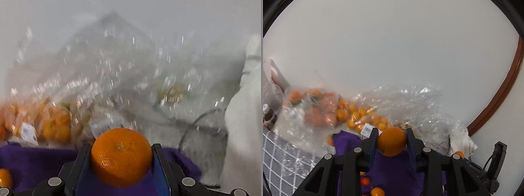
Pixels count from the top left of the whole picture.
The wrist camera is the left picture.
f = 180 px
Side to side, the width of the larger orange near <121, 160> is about 37 millimetres.
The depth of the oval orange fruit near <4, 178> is 244 millimetres.
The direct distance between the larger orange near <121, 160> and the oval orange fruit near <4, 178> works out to 275 millimetres.
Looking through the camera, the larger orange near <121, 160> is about 97 millimetres away.
